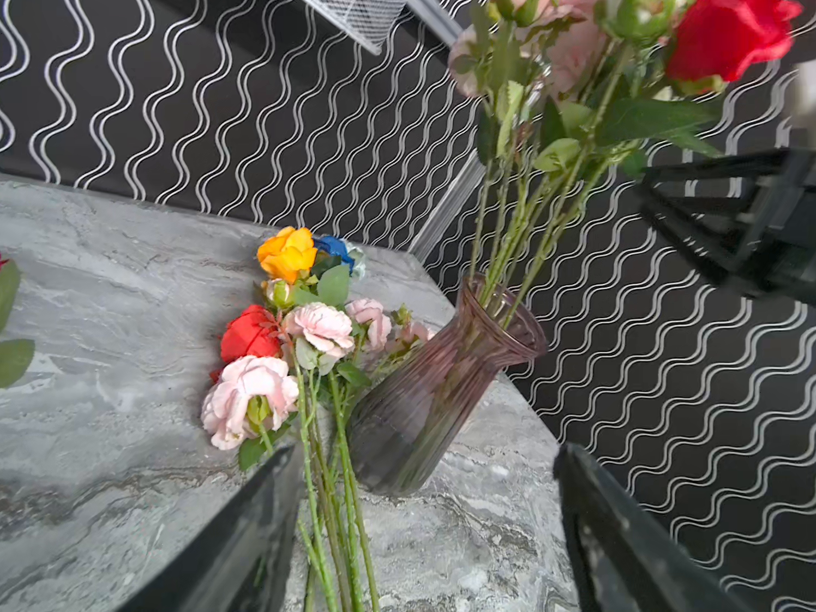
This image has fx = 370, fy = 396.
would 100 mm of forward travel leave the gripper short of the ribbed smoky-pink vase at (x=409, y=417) yes
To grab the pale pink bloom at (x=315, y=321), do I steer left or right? left
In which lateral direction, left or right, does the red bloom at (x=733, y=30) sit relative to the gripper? right
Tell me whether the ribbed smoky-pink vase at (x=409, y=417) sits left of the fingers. yes
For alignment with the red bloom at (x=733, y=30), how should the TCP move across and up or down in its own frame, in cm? right 15.7 cm, up 10.6 cm
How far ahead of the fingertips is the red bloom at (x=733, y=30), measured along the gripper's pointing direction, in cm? 15.5 cm
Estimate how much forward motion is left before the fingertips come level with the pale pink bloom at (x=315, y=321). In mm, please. 235 mm
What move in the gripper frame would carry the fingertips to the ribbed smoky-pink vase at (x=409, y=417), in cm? left 1.8 cm, down 17.9 cm, forward 18.7 cm
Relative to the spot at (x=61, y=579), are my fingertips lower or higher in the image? higher
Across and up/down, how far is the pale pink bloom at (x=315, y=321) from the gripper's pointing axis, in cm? left 10.9 cm, down 11.1 cm
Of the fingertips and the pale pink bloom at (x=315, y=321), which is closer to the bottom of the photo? the fingertips
